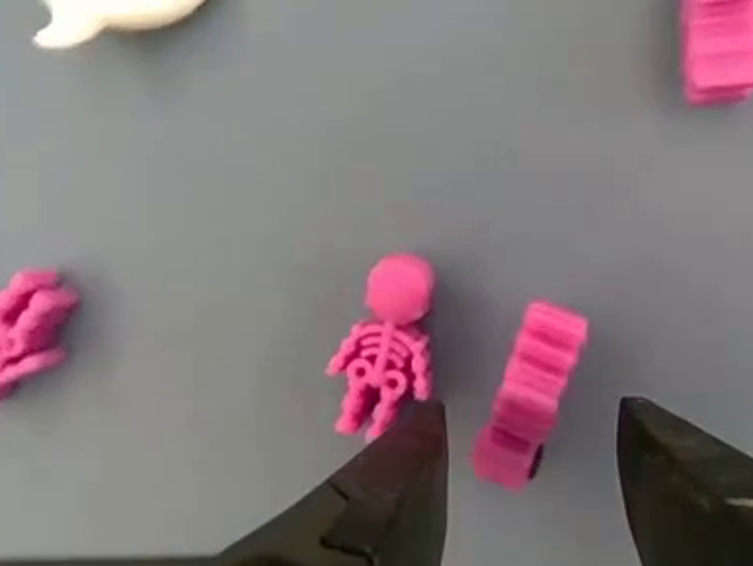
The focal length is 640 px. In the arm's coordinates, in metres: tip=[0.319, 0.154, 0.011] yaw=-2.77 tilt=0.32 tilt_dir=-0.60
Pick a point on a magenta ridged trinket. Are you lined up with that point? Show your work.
Magenta ridged trinket: at (529, 391)
Going straight down, the gripper lands at: (532, 443)
Offset right in the picture ≈ -0.001 m
Offset up in the picture ≈ 0.009 m
Picture right, in the arm's axes = (cos(yaw), sin(yaw)) = (cos(-2.77), sin(-2.77)) = (-0.932, -0.363)
Picture up, in the arm's axes = (-sin(yaw), cos(yaw)) = (0.363, -0.932)
Move = offset right × picture right + offset up × picture up = -0.001 × (-0.932, -0.363) + 0.009 × (0.363, -0.932) = (0.004, -0.008) m
Target = tip + move = (0.319, 0.154) + (0.004, -0.008) = (0.323, 0.146) m
Length of the move = √(0.004² + (-0.008)²) = 0.009 m
Lined up (within 0.02 m)? 0.009 < 0.02, so yes
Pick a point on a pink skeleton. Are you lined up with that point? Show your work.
Pink skeleton: at (377, 354)
Going straight down, the gripper lands at: (532, 443)
Offset right in the picture ≈ -0.029 m
Offset up in the picture ≈ 0.014 m
Picture right, in the arm's axes = (cos(yaw), sin(yaw)) = (cos(-2.77), sin(-2.77)) = (-0.932, -0.363)
Picture up, in the arm's axes = (-sin(yaw), cos(yaw)) = (0.363, -0.932)
Move = offset right × picture right + offset up × picture up = -0.029 × (-0.932, -0.363) + 0.014 × (0.363, -0.932) = (0.032, -0.003) m
Target = tip + move = (0.319, 0.154) + (0.032, -0.003) = (0.351, 0.151) m
Length of the move = √(0.032² + (-0.003)²) = 0.032 m
Lined up (within 0.02 m)? 0.032 ≥ 0.02, so no
